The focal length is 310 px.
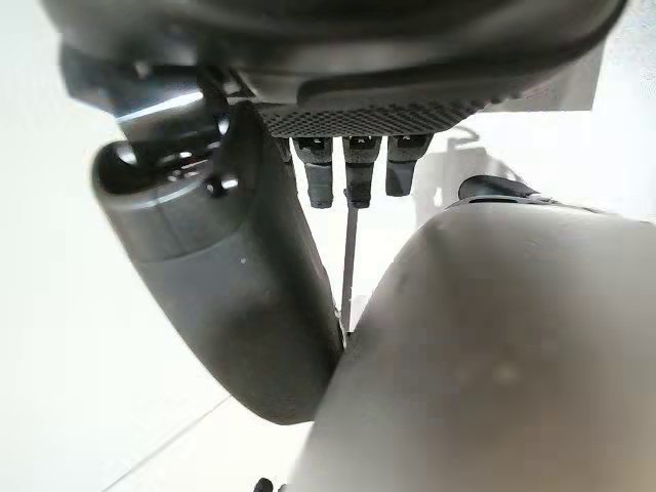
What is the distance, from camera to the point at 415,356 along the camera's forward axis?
68 millimetres

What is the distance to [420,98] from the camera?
0.07 m

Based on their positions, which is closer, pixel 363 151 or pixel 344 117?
pixel 344 117

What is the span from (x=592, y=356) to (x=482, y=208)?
8.1cm

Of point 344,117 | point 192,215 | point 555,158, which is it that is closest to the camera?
point 192,215

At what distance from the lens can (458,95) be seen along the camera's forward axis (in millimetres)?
65

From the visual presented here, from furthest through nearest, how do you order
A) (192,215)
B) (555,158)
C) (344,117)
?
(555,158) → (344,117) → (192,215)

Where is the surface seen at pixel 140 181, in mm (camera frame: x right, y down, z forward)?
(-32, -13, 54)

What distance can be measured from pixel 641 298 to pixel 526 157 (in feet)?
1.66

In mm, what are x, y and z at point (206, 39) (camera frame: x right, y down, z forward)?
(-18, -33, 47)

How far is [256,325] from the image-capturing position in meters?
0.07

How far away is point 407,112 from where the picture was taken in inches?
2.89

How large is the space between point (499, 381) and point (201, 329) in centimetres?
6.0

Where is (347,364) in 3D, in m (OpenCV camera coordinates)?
(0.005, 0.027, 0.077)

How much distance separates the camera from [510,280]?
82 millimetres

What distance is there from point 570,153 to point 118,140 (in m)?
0.61

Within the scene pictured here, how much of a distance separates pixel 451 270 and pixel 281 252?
52mm

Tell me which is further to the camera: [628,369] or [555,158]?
[555,158]

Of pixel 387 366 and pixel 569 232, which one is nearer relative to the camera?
pixel 387 366

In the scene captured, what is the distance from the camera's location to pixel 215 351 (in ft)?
0.22

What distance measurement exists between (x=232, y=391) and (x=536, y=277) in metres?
0.08

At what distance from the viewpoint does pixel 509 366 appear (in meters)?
0.06

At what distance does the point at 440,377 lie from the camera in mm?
63
